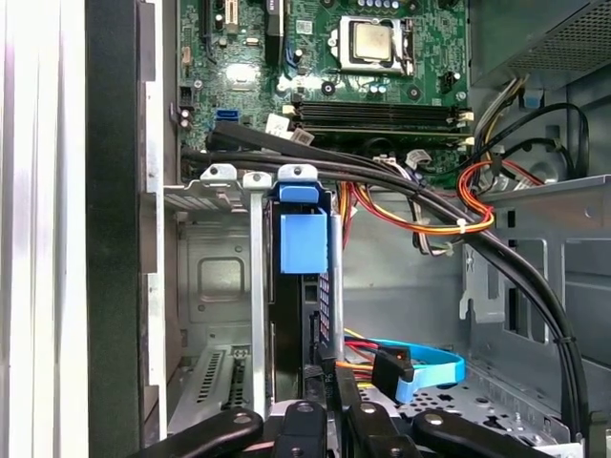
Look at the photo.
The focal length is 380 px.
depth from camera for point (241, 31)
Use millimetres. The camera is 303 millimetres from point (241, 31).
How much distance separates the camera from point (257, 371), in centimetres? Approximately 16.7 centimetres.
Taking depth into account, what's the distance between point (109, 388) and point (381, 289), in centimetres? Estimated: 23.9 centimetres.
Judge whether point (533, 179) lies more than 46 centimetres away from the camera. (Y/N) N
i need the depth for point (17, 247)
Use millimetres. I'd estimate 296 millimetres.
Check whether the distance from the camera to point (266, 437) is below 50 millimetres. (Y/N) N
